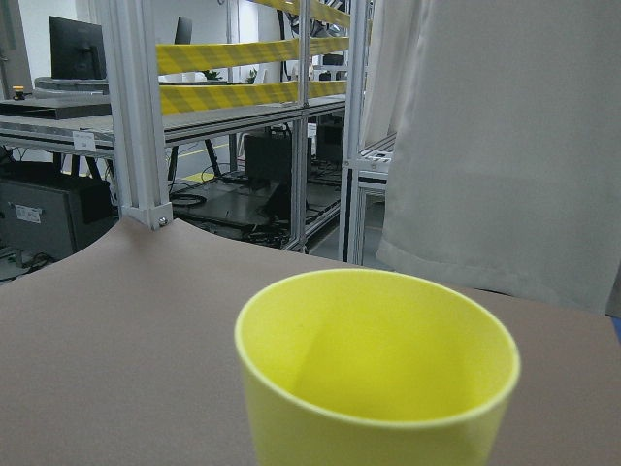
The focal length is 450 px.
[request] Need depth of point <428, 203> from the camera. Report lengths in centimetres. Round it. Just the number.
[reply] 90
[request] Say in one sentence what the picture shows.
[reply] The picture shows an open yellow cup on a brownish tabletop in a lab-like room with metal frames and a light curtain behind it.
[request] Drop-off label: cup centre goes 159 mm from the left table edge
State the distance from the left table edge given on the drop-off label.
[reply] 159 mm
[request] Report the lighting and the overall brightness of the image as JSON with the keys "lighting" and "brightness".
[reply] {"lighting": "even indoor light", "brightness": "moderate"}
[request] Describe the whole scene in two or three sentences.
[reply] A yellow cup stands close to the camera on a plain brownish surface. Behind it are metal-framed workstations with yellow striped tape, a monitor and dark equipment. A pale curtain hangs on the right.
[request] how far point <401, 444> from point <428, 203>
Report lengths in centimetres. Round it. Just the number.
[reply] 84
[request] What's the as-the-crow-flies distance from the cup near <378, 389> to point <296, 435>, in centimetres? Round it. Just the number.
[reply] 7
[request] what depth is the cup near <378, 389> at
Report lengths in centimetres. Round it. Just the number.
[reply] 17
